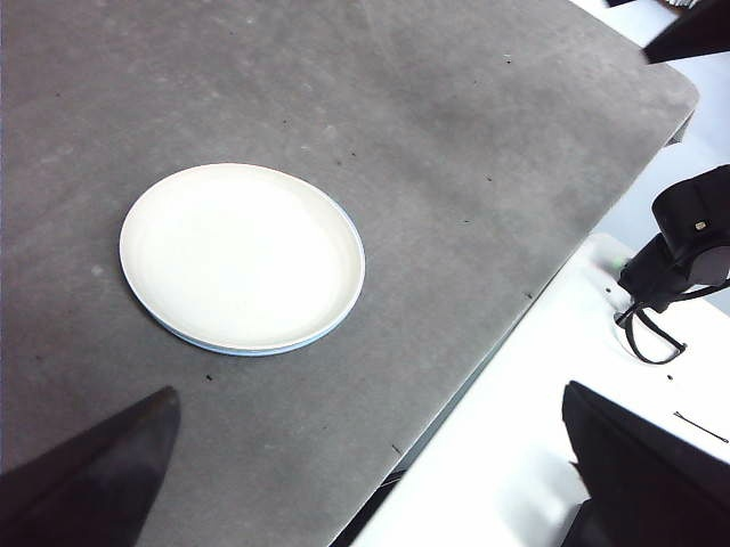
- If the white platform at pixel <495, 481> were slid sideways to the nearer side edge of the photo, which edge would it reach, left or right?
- right
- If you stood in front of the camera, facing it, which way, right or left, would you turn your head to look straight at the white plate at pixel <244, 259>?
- right
